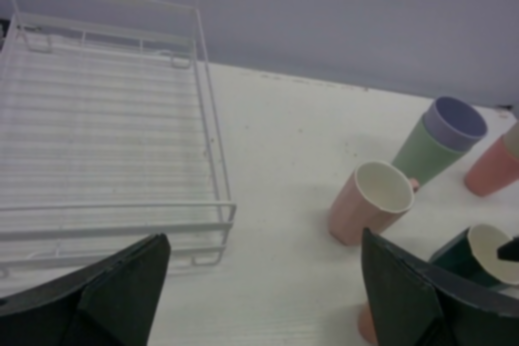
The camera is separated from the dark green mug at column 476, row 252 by 40.6 centimetres.
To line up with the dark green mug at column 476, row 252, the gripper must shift right.
